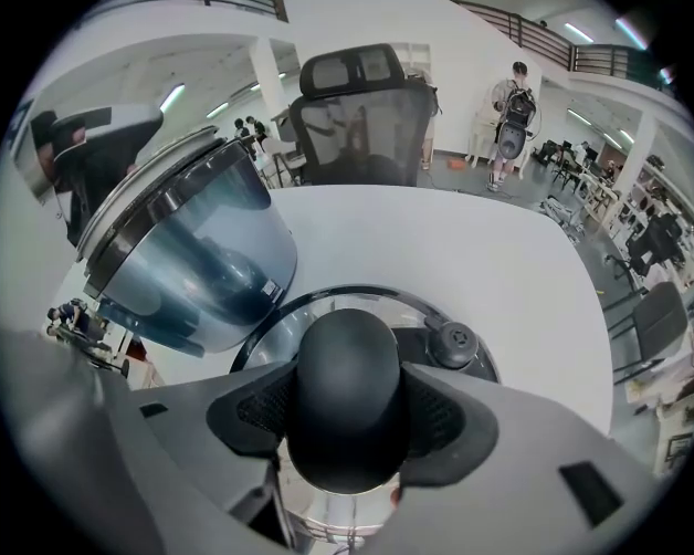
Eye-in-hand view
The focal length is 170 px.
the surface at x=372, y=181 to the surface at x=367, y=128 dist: 19.9 centimetres.
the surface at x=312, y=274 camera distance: 23.8 centimetres.
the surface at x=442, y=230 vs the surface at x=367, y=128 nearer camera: The surface at x=442, y=230.
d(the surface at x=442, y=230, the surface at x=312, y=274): 22.0 centimetres.
